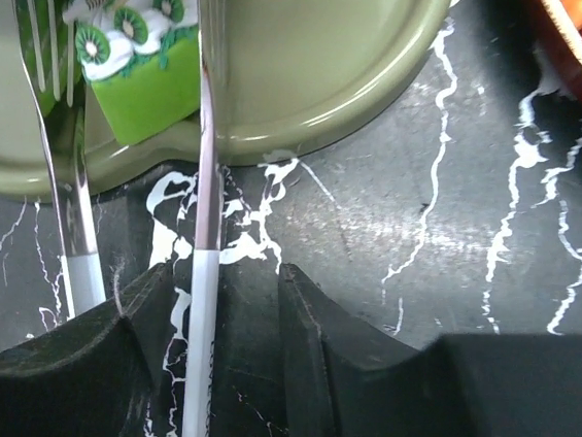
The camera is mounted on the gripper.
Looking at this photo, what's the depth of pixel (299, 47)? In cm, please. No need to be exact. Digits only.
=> 18
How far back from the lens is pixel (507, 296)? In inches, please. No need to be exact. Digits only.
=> 6
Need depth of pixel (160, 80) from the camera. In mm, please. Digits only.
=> 144
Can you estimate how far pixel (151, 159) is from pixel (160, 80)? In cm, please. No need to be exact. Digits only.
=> 4
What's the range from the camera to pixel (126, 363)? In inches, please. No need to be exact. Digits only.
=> 3
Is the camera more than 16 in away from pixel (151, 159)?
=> No.
